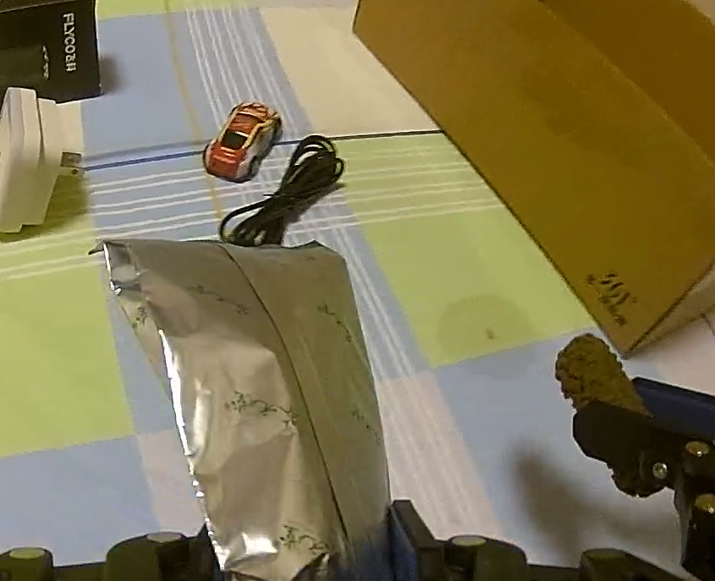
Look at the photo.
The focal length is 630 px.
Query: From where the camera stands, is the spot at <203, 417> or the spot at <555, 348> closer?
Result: the spot at <203, 417>
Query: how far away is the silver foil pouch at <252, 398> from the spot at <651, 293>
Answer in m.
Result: 0.268 m
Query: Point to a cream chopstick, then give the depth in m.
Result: cream chopstick not visible
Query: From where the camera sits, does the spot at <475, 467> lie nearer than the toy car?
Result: yes
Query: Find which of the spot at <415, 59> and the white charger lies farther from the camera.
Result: the spot at <415, 59>
